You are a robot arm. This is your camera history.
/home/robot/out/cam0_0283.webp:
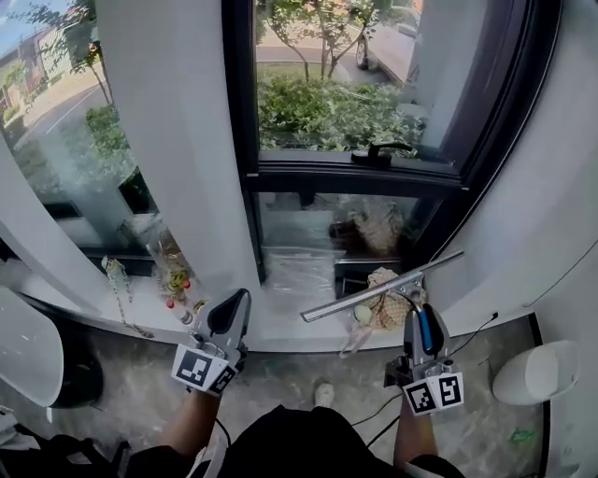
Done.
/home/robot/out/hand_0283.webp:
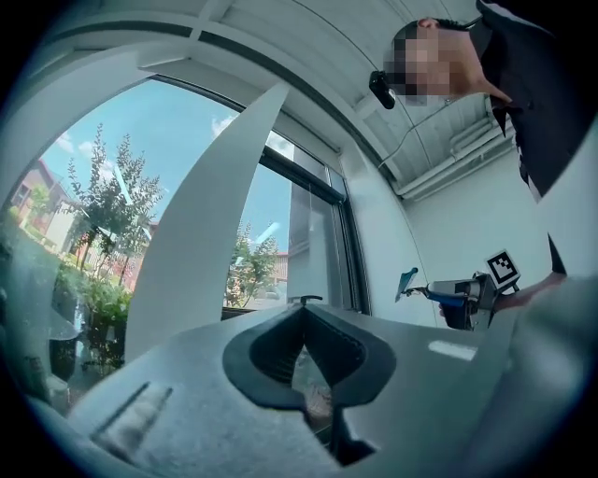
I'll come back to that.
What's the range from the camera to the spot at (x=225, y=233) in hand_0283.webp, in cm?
approx. 16.1 centimetres

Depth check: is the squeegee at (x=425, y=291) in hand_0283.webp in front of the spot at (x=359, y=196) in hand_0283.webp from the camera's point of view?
yes

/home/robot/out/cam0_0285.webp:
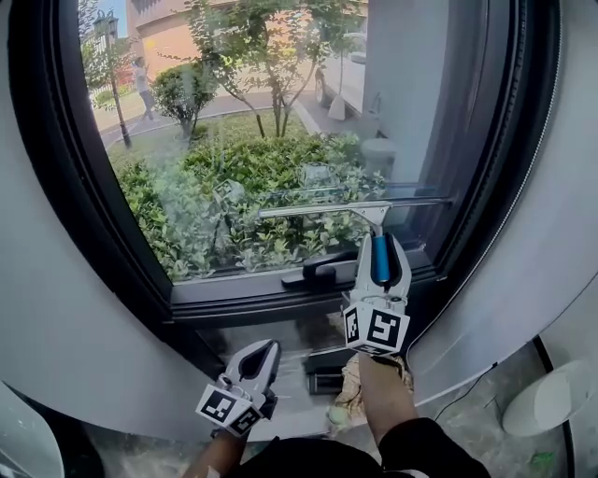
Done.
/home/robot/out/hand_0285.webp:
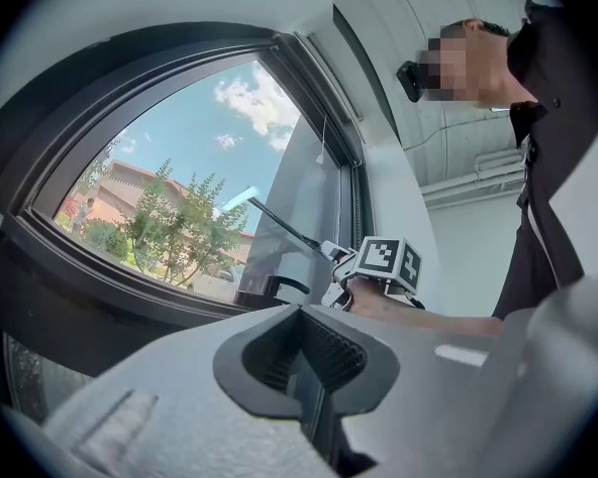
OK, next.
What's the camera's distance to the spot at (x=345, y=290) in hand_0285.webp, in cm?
approx. 23.7 centimetres

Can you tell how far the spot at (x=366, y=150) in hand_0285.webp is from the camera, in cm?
approx. 83.7 centimetres

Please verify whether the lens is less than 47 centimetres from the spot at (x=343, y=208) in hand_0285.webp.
no

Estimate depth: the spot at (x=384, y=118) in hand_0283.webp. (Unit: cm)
approx. 119.7 centimetres

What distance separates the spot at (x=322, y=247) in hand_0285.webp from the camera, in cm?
approx. 34.3 centimetres

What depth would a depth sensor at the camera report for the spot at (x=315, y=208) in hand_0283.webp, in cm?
approx. 100.5 centimetres

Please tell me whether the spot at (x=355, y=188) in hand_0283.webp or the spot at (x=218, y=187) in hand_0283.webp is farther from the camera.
the spot at (x=355, y=188) in hand_0283.webp

